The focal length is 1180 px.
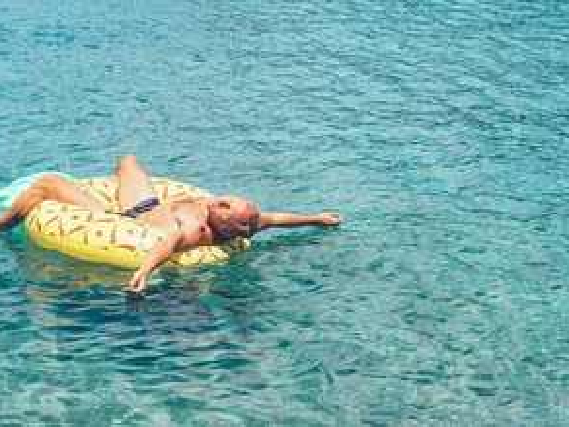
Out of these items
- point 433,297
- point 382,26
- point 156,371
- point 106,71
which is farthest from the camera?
point 382,26

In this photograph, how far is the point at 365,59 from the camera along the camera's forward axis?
17147mm

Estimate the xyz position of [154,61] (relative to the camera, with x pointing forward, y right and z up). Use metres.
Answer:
(17.38, -1.90, 2.23)

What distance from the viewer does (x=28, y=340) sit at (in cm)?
759

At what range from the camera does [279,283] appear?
28.5 ft

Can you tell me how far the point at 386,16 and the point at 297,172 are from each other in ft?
31.3

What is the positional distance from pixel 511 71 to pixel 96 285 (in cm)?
937

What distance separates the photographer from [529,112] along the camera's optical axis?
14122 mm

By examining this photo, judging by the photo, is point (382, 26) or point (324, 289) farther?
point (382, 26)

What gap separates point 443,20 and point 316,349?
13.5 m

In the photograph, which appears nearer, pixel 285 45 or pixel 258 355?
pixel 258 355

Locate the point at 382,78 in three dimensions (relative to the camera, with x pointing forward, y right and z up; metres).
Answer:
(15.90, 1.33, 1.82)

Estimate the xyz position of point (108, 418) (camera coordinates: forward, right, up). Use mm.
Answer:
(6571, -978, -1136)

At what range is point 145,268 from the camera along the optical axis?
8.06m

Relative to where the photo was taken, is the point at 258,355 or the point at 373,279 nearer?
the point at 258,355

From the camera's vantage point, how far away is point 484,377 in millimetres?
7239

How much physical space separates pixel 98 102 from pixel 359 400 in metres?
8.75

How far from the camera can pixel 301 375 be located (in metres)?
7.21

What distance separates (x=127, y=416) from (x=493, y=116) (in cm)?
838

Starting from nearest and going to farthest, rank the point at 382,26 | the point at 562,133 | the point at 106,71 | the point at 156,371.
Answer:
the point at 156,371, the point at 562,133, the point at 106,71, the point at 382,26

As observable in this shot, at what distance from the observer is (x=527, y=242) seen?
9.72 m

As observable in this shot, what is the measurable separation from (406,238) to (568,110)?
5.25 metres

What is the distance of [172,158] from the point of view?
12.4 metres
